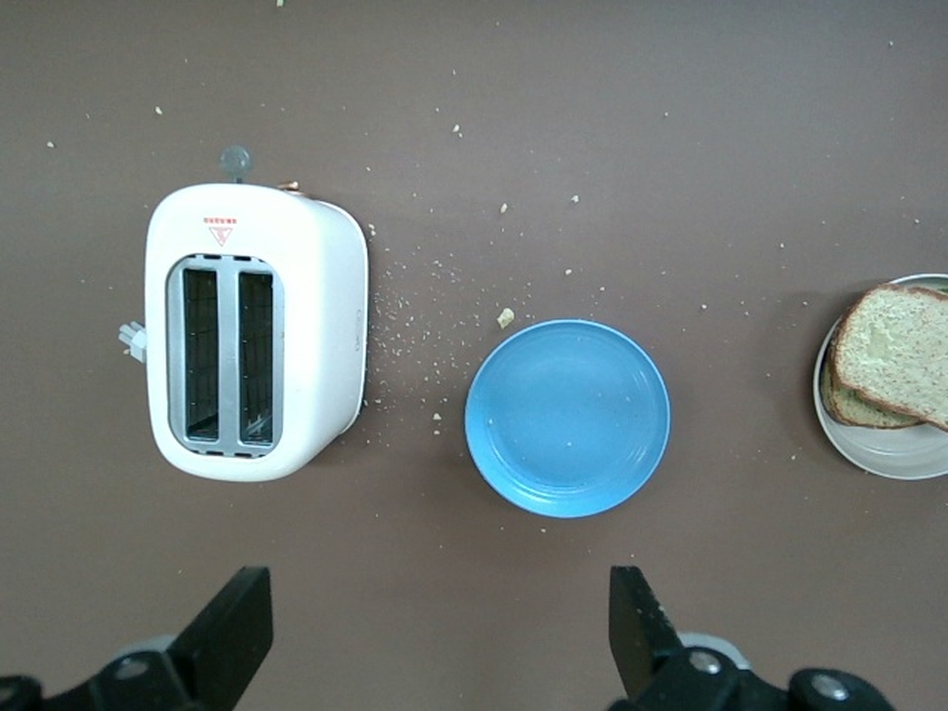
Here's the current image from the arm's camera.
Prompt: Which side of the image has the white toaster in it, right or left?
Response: left

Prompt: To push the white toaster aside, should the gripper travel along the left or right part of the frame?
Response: left

